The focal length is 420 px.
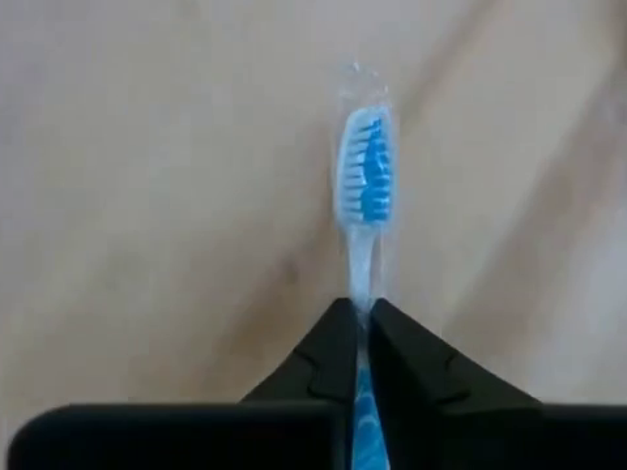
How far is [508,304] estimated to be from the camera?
12.2 centimetres

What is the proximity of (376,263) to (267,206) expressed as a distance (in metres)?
0.033

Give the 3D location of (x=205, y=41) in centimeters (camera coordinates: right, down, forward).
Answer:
(-2.8, -5.1, 11.1)

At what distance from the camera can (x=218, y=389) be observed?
0.350ft

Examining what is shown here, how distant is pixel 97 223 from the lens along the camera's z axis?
104 mm

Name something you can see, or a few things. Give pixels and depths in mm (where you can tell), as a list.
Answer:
- blue handle (362, 411)
- blue toothbrush (366, 163): 107 mm

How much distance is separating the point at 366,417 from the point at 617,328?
0.086 m

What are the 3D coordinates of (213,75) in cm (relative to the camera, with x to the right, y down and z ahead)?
(-2.6, -4.2, 11.1)

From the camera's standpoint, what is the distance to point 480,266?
12.1cm

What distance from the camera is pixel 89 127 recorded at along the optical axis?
105mm

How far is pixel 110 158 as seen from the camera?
4.14 inches

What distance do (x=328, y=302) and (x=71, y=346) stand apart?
63 mm

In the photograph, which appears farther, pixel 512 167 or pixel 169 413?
pixel 512 167

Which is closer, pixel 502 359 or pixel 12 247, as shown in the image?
pixel 12 247

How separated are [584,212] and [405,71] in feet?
0.229

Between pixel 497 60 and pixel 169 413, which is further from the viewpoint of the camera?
pixel 497 60

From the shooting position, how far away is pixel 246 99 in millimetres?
112

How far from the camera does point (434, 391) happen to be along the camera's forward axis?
0.201 feet
